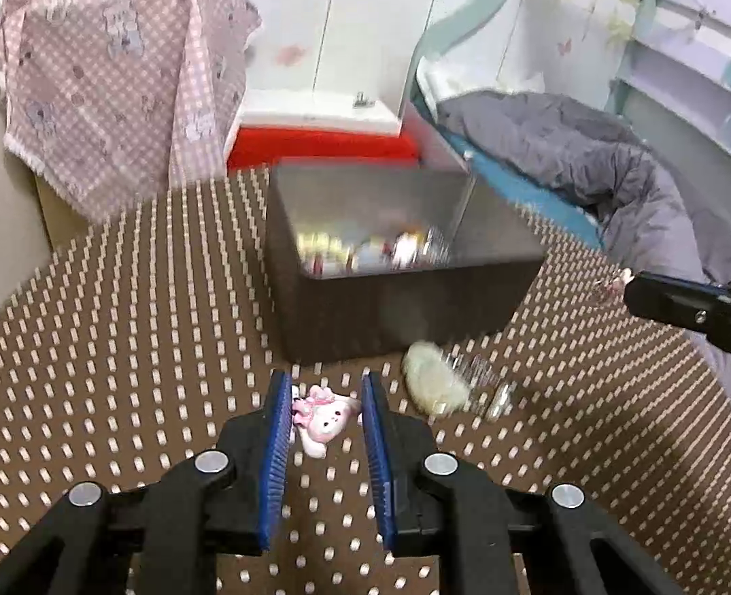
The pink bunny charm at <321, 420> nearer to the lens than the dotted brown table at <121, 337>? yes
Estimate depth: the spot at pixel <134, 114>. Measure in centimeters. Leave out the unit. 73.2
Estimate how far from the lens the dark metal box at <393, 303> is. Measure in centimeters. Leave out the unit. 20.2
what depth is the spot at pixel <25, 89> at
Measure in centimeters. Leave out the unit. 59.7
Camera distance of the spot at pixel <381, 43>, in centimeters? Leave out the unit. 142.5
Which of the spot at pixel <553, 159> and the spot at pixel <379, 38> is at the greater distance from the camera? spot at pixel <379, 38>
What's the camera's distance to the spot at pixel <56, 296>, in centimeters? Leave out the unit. 20.4
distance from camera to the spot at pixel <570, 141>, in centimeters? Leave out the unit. 117.9
